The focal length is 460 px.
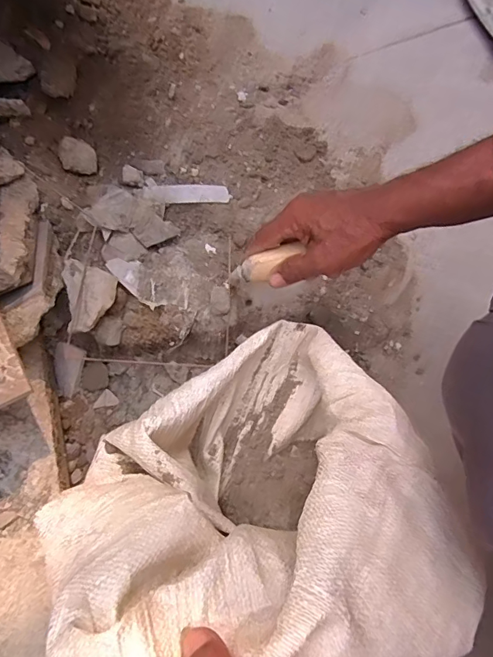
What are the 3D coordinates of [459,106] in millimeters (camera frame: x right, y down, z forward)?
(301, -314, 644)

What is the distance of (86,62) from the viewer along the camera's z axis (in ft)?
2.036

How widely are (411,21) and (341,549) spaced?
2.399ft

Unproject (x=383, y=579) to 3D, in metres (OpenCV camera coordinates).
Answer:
(0.087, 0.159, 0.288)

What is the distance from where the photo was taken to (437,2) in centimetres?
67.8

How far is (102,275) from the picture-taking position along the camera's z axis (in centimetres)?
48.8

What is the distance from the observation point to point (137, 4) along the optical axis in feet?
2.219

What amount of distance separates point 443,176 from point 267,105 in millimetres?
369

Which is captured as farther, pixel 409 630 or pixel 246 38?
pixel 246 38

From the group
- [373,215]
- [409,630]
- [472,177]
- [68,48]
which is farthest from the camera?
[68,48]

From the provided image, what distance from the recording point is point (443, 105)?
644mm

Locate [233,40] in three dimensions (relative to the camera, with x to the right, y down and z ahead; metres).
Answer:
(-0.019, -0.426, 0.672)

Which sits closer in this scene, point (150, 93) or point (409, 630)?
point (409, 630)

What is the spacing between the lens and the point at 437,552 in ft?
1.100

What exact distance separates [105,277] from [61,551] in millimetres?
262

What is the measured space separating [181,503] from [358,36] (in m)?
0.687

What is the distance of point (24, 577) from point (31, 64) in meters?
0.581

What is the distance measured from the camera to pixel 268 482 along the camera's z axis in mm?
511

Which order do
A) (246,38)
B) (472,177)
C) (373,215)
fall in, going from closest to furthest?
(472,177), (373,215), (246,38)

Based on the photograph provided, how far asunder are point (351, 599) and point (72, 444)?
36.4 centimetres

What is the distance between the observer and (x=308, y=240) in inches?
16.31

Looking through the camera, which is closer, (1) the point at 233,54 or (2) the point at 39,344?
(2) the point at 39,344

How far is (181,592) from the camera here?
28.3cm
